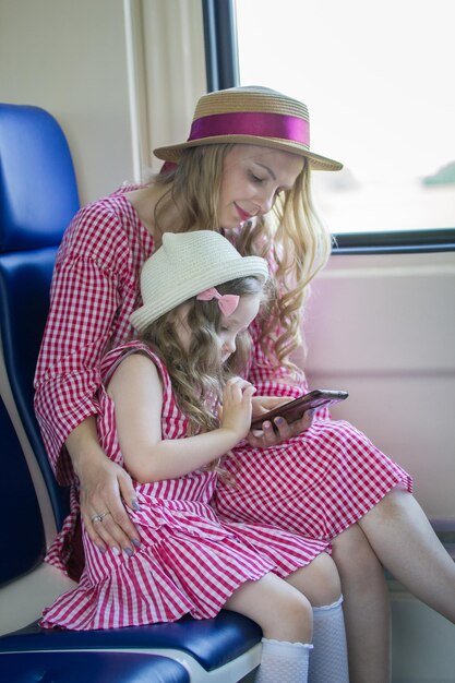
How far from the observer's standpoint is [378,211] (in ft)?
7.86

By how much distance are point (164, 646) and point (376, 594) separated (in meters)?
0.52

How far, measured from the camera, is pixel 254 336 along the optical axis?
2135mm

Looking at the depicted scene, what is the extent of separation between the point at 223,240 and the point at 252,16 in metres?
0.86

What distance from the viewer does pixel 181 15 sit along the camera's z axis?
234 cm

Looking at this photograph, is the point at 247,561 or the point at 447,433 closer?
the point at 247,561

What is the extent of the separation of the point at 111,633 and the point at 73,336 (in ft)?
1.90

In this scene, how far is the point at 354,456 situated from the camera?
1843 millimetres

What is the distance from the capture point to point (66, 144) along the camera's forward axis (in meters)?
2.22

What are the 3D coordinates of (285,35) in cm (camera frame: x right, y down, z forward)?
(15, -78, 238)

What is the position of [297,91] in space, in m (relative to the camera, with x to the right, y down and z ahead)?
(0.18, -0.65, 2.39)

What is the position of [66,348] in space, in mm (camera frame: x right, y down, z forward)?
(-312, 14, 1795)

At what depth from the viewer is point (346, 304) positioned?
2.30 metres

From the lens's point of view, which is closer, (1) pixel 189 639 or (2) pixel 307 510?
(1) pixel 189 639

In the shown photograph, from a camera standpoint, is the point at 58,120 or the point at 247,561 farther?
the point at 58,120

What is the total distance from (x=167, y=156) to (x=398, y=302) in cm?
67

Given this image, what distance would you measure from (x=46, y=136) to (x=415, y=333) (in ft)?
3.24

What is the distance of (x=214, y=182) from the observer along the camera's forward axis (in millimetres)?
1909

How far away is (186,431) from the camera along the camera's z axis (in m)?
1.74

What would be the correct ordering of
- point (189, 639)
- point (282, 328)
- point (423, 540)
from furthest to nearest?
1. point (282, 328)
2. point (423, 540)
3. point (189, 639)

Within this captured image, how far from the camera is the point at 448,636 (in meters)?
2.13

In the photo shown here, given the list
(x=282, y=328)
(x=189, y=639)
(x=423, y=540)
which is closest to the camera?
(x=189, y=639)

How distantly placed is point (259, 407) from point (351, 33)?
1.02 m
